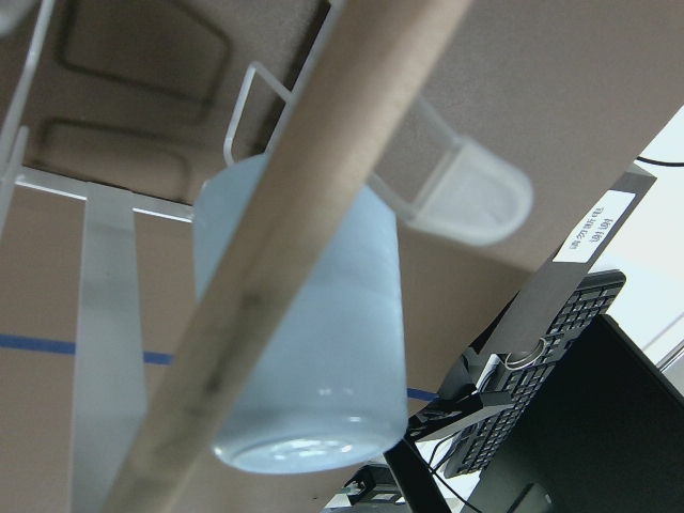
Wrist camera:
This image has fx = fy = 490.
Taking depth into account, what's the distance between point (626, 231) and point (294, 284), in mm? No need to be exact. 632
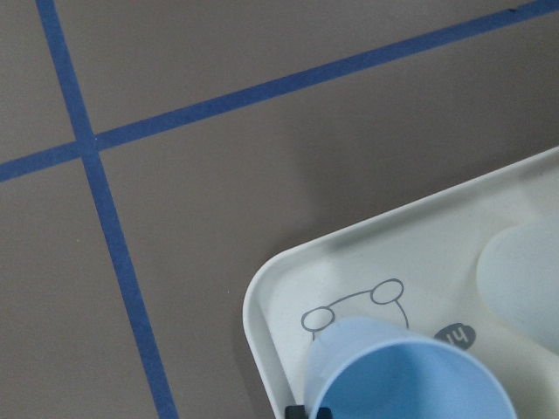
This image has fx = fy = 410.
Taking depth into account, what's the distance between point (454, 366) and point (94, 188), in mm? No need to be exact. 212
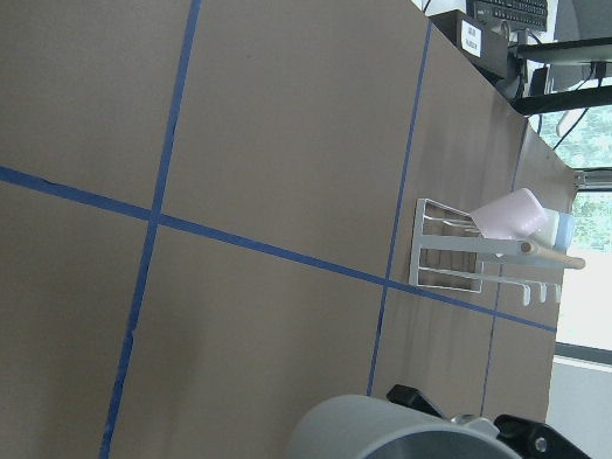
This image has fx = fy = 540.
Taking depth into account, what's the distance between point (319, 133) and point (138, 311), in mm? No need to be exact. 304
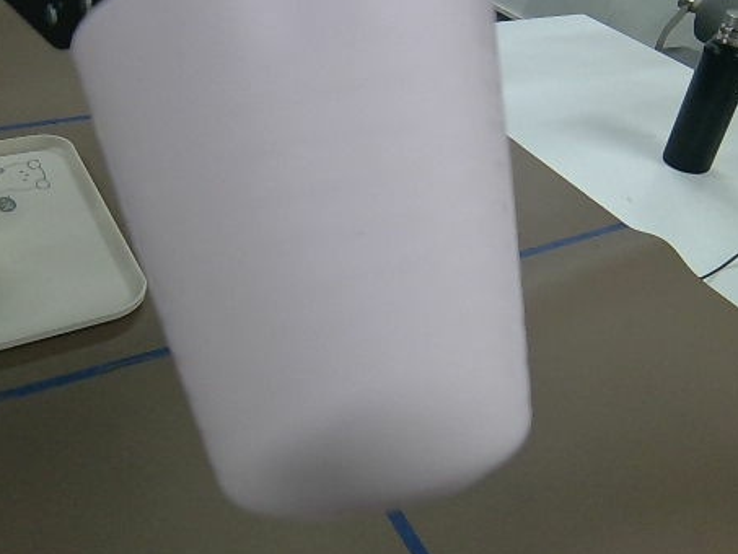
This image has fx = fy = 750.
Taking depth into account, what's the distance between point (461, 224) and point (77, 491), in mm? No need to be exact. 408
